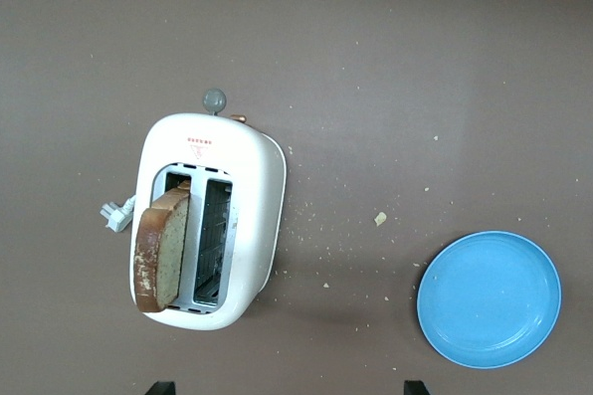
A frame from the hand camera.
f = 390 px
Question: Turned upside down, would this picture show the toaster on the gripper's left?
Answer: No

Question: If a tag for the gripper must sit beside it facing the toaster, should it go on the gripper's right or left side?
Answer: Left

